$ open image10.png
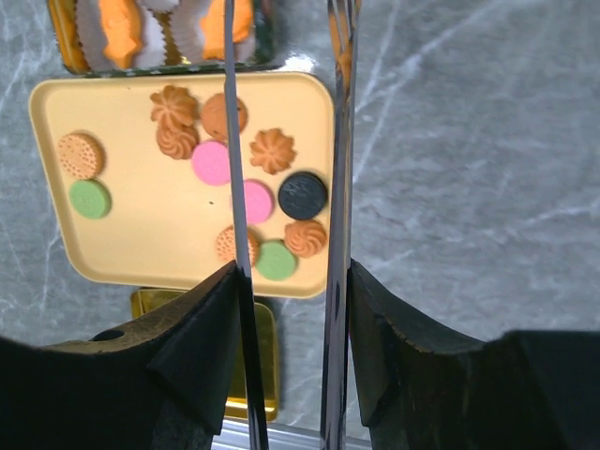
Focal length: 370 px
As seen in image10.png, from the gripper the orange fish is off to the left.
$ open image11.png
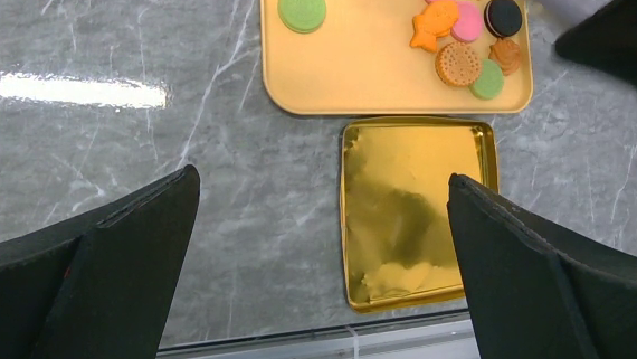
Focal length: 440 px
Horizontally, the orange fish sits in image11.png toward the right.
